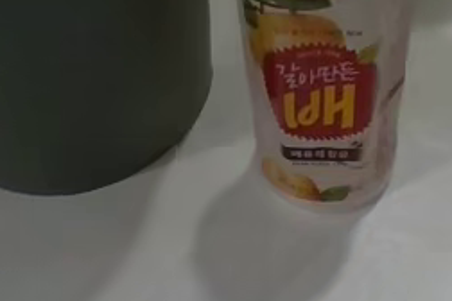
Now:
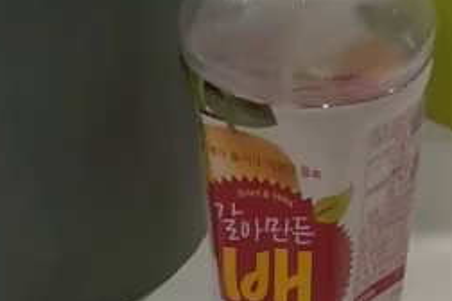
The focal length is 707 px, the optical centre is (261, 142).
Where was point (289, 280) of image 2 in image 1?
[336, 105]
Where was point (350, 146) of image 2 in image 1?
[380, 8]
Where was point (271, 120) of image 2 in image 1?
[327, 4]
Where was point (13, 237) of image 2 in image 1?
[89, 120]
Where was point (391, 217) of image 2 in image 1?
[399, 44]
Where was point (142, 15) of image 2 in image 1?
out of view
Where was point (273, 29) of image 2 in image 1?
out of view
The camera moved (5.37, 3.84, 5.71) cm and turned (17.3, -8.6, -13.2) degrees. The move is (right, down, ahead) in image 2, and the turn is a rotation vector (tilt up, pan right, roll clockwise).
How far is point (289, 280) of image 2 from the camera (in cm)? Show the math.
In image 1: (336, 105)
Lens distortion: small
With the camera's turn undone = (336, 105) rotated by (-17.3, 8.6, 13.2) degrees = (432, 355)
Parallax in x = 432 - 289 = 143 px
Pixels from centre = 432 - 261 = 171 px
Depth = (focal length * move right - pixels from centre * move ahead) / parallax = (707 * 5.37 - 171 * 5.71) / 143 = (3796.59 - 976.41) / 143 = 2820.18 / 143 = 19.7 cm
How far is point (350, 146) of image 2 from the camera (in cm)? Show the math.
In image 1: (380, 8)
Lens distortion: small
With the camera's turn undone = (380, 8) rotated by (-17.3, 8.6, 13.2) degrees = (495, 265)
Parallax in x = 495 - 350 = 145 px
Pixels from centre = 495 - 261 = 234 px
Depth = (focal length * move right - pixels from centre * move ahead) / parallax = (707 * 5.37 - 234 * 5.71) / 145 = (3796.59 - 1336.14) / 145 = 2460.45 / 145 = 17.0 cm
